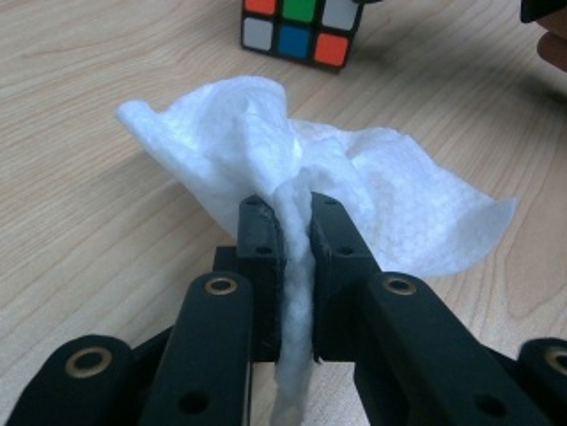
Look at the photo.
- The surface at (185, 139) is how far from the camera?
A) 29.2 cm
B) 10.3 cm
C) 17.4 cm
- B
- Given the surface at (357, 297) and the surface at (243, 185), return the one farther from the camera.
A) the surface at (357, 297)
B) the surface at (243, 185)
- B
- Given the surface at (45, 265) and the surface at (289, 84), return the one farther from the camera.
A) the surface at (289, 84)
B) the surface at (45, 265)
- A
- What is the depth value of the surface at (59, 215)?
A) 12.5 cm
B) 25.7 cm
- A
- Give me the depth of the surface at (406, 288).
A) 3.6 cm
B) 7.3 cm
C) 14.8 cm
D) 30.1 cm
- B
